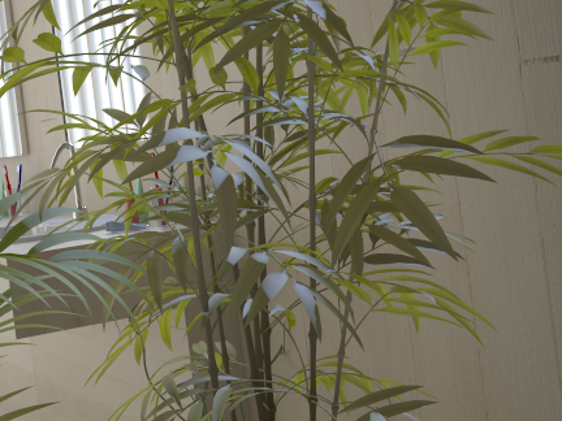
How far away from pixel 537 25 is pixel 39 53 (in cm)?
224

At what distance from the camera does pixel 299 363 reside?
97.5 inches

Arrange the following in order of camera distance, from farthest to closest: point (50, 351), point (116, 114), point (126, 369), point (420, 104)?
point (50, 351) → point (126, 369) → point (420, 104) → point (116, 114)

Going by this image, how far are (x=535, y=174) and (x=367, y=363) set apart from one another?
3.05ft

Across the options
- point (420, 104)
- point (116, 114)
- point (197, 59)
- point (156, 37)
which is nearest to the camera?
point (156, 37)

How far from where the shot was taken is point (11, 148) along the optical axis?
3.95 m

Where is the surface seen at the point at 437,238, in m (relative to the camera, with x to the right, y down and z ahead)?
(0.15, 0.03, 1.14)

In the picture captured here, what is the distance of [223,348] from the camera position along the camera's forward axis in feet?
5.01

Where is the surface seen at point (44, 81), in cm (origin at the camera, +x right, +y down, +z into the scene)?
(-76, -41, 362)

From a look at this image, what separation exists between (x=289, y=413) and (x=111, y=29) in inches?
46.9

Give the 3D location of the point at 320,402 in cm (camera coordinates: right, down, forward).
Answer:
(8, 39, 243)

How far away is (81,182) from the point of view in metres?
3.46

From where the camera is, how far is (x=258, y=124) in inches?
58.3

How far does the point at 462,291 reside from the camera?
198 cm

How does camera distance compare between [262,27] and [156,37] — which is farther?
[156,37]

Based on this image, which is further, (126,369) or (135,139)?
(126,369)

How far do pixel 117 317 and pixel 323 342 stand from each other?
47 centimetres

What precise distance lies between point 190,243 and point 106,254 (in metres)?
0.28

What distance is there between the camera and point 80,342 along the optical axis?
3.26 m

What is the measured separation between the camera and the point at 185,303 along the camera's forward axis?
1598 mm

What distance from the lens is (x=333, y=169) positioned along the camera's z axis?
225cm

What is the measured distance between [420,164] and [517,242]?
0.69m

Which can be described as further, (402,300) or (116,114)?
(116,114)
